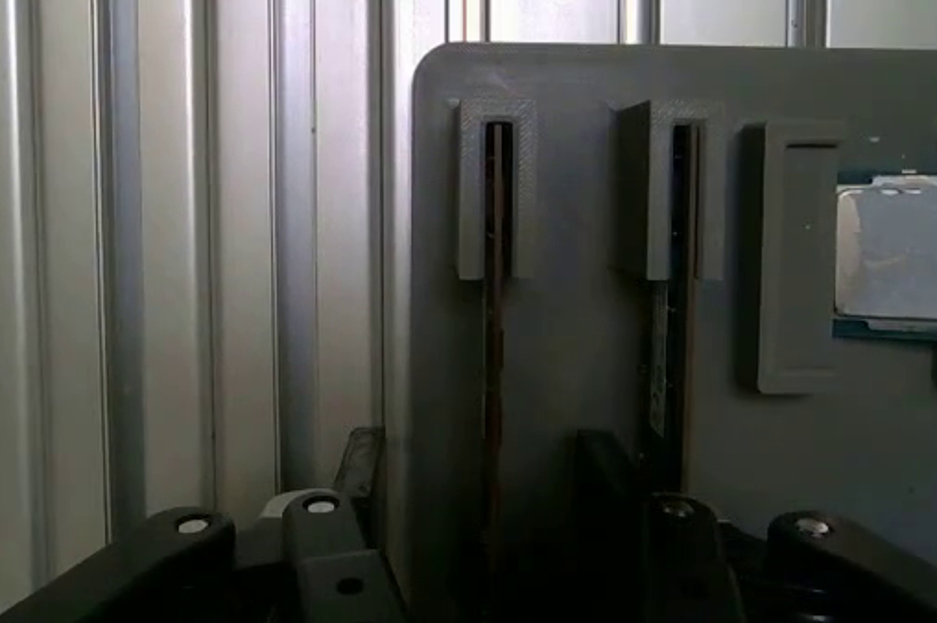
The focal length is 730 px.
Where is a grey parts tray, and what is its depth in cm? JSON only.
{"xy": [895, 437], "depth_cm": 16.5}
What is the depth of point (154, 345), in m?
0.167
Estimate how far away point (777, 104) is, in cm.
16.0
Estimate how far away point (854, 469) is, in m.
0.165
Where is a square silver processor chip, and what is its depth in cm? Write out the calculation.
Pixel: (915, 235)
Edges: (912, 330), (918, 176)
Size in pixels = sqrt((918 - 912)**2 + (330 - 176)**2) = 154 px
True size ~ 3.3 cm
Distance from the camera = focal length * true size / size in pixels = 730 * 3.3 / 154 = 15.6 cm
